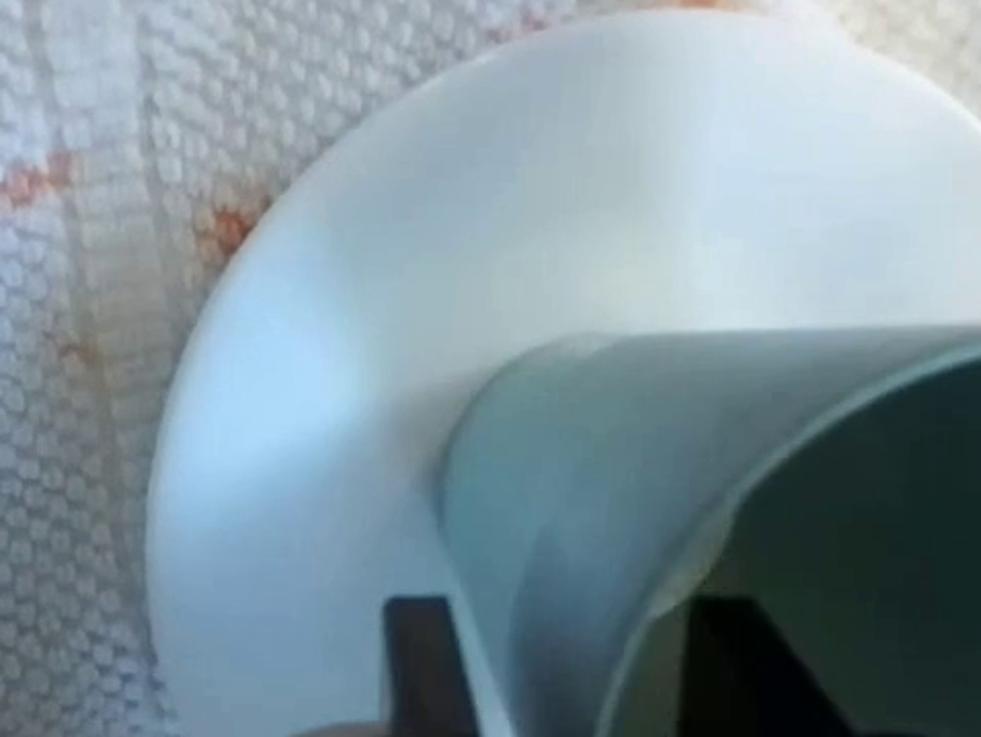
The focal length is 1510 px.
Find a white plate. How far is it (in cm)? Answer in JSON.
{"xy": [674, 171], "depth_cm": 25.4}
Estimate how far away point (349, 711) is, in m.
0.277
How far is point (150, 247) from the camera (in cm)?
25.4
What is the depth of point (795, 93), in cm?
25.2
